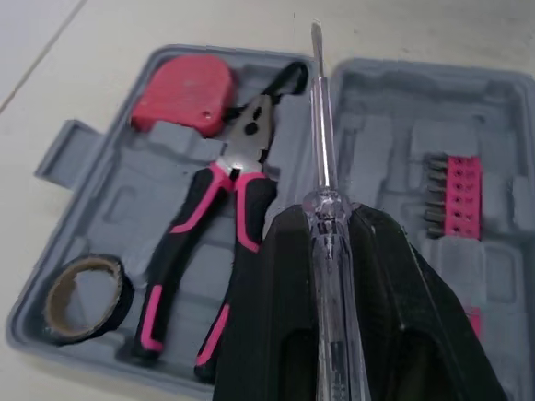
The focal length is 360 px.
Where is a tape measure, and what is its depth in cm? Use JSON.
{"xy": [185, 92], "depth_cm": 22.6}
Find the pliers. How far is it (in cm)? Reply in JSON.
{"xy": [242, 212], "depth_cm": 18.4}
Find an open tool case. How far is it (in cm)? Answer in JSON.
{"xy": [387, 144], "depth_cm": 19.7}
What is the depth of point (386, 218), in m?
0.081
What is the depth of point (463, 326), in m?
0.058
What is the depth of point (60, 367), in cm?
17.8
